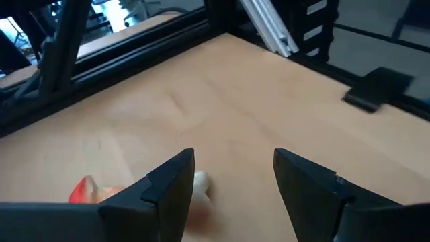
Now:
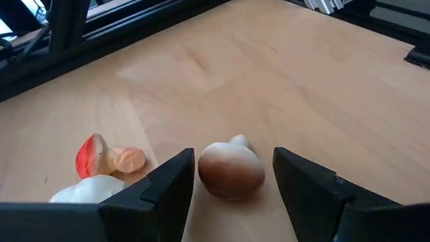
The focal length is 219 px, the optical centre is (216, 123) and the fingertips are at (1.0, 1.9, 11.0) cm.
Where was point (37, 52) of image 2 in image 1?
[28, 95]
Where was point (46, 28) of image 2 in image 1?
[38, 74]
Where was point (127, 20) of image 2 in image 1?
[112, 64]
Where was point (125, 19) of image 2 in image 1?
[110, 62]
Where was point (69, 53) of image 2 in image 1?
[57, 95]
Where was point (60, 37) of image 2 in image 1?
[50, 80]
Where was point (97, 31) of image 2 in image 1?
[84, 73]
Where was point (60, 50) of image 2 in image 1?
[50, 93]
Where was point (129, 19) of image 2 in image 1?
[113, 63]
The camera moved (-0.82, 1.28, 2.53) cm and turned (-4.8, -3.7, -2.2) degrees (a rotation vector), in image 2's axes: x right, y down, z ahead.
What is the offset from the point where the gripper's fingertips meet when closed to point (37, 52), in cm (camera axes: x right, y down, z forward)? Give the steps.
Same point in image 1: (28, 95)
Lens distortion: small
Without the rotation = (28, 95) rotated by (4.8, 3.7, 2.2) degrees = (50, 71)
Parallax in y = 71 - 52 = 19 px
Pixels from centre = 71 - 123 = -52 px
Depth = (focal length × move down - pixels from centre × move ahead) / parallax = (219 × 1.28 - (-52) × 2.53) / 19 = (280.32 - (-131.56)) / 19 = 411.88 / 19 = 21.7 cm
Right of the camera ≈ -18.0 cm
Down from the camera ≈ -7.2 cm
From the fingertips = (right, down, depth) - fingertips = (-18.0, -7.2, 21.7) - (1.0, 1.9, 11.0) = (-19.0, -9.1, 10.7) cm
Between the fingers? no
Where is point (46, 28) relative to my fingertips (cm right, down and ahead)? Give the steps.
Same point in image 1: (38, 74)
Lens distortion: small
Without the rotation = (38, 74) rotated by (4.8, 3.7, 2.2) degrees = (59, 51)
Parallax in y = 51 - 28 = 23 px
Pixels from centre = 51 - 123 = -72 px
Depth = (focal length × move down - pixels from centre × move ahead) / parallax = (219 × 1.28 - (-72) × 2.53) / 23 = (280.32 - (-182.16)) / 23 = 462.48 / 23 = 20.1 cm
Right of the camera ≈ -15.9 cm
Down from the camera ≈ -8.8 cm
From the fingertips = (right, down, depth) - fingertips = (-15.9, -8.8, 20.1) - (1.0, 1.9, 11.0) = (-16.9, -10.7, 9.1) cm
Between the fingers? no
